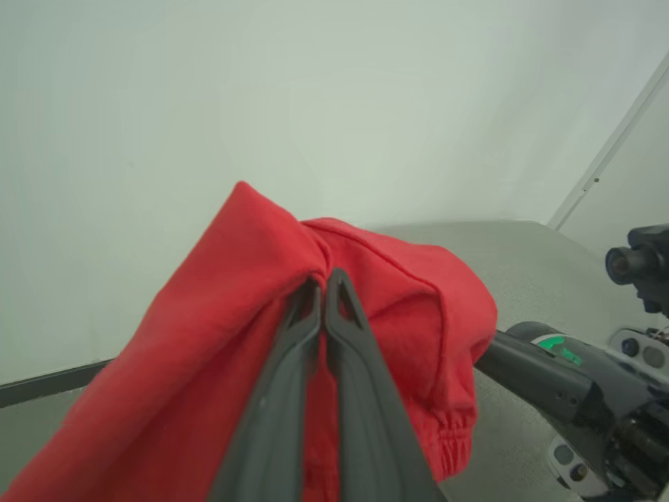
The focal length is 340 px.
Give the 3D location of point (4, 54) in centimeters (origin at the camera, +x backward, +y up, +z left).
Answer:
(-29.4, 18.9, 31.3)

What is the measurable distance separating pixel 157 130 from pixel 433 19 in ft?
1.583

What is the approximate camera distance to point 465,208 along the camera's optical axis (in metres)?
1.052

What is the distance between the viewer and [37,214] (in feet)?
1.272

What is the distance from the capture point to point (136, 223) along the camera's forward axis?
47.4 cm

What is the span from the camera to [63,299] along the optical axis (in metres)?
0.470

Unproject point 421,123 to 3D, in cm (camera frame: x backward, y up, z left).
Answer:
(-71.2, 26.5, -18.3)

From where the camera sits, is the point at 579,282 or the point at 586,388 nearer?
the point at 586,388

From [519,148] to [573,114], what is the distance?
0.597 ft

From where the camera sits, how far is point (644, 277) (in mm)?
161

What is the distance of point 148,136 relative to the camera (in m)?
0.418

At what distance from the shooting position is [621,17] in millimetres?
822

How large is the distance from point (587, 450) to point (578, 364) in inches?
1.51

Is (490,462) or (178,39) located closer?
(178,39)

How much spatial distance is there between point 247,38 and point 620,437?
506mm

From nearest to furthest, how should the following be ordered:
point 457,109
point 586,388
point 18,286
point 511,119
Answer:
point 586,388
point 18,286
point 457,109
point 511,119

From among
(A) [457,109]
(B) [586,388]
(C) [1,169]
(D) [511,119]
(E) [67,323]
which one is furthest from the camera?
(D) [511,119]

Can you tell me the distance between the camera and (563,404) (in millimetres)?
149

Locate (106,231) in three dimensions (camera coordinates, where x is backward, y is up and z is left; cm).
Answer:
(-45.3, 2.8, 31.8)

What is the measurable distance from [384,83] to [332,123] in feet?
0.381

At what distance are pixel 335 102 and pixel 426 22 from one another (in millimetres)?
206

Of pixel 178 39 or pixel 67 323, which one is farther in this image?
pixel 67 323

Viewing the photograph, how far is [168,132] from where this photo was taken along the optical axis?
430 mm
